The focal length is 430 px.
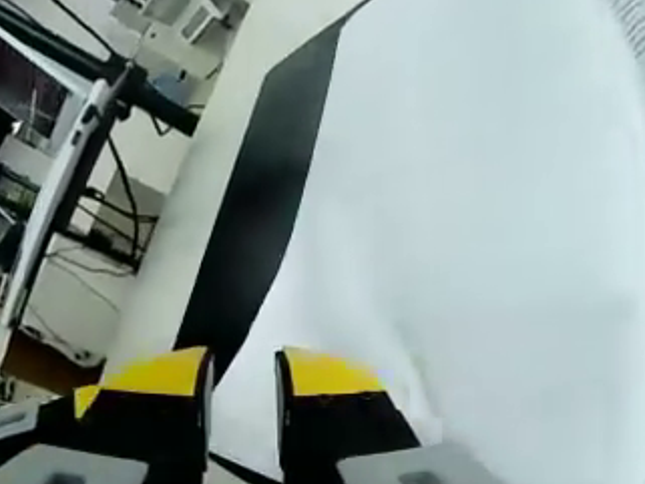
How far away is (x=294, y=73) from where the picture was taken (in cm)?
33.8

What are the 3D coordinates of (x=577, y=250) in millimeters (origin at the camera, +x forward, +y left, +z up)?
(110, -77, -6)

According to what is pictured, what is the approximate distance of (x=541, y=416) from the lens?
0.099m

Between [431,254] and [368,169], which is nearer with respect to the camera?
[431,254]

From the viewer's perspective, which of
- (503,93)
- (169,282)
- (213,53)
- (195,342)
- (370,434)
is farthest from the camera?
(213,53)

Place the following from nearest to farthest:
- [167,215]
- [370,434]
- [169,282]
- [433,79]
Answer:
[370,434]
[433,79]
[169,282]
[167,215]

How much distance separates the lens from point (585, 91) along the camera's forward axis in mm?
121

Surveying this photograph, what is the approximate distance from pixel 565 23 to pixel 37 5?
4.711 metres

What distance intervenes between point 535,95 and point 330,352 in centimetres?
13.1

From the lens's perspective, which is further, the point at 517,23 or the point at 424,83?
the point at 424,83

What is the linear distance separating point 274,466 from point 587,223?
0.498 ft

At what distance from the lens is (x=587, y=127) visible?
0.118 m

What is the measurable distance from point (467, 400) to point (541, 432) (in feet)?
0.093

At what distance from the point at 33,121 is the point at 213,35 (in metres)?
2.737

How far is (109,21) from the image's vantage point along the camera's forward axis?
3100mm

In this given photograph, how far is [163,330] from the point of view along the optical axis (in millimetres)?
325

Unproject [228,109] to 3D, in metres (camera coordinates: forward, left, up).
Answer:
(0.437, 0.101, 0.144)

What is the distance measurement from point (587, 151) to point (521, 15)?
0.080 meters

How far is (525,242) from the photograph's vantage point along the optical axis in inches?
5.00

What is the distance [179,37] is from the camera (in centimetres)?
286.5

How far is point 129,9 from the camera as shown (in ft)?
9.829

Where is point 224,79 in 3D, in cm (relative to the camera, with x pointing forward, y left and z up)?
(50.4, 12.3, 20.8)

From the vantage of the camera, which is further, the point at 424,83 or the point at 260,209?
the point at 260,209
